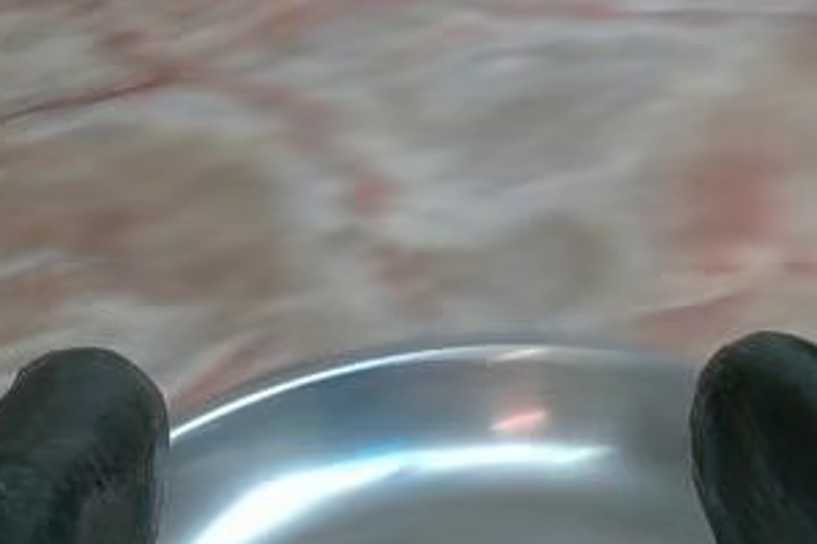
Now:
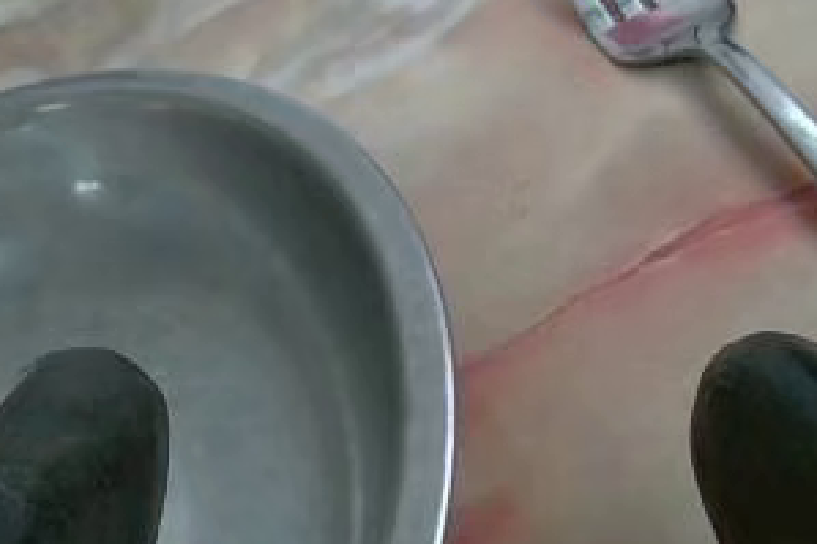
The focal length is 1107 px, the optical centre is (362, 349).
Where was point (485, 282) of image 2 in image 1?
out of view
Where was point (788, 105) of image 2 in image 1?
out of view
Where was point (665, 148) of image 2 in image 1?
out of view
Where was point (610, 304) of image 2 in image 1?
out of view
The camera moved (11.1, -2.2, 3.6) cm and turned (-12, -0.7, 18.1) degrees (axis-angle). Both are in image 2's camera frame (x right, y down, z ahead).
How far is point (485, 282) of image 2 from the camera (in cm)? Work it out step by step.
In image 1: out of view, so can't triangulate
Estimated depth ≈ 17.7 cm
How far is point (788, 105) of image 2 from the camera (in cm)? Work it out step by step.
In image 1: out of view, so can't triangulate
Estimated depth ≈ 17.2 cm
